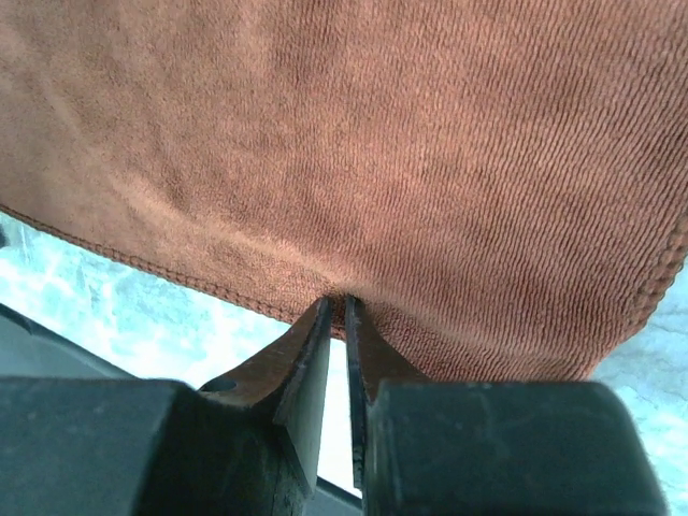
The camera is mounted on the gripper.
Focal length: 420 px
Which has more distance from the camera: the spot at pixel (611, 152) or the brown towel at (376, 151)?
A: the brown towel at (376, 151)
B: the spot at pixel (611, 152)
A

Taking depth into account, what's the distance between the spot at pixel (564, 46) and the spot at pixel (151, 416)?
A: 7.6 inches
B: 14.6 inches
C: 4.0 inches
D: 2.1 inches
C

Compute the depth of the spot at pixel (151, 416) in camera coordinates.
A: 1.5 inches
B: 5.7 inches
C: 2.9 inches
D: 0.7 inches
A

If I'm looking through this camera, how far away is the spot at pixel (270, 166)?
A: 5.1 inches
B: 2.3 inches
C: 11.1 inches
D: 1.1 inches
A

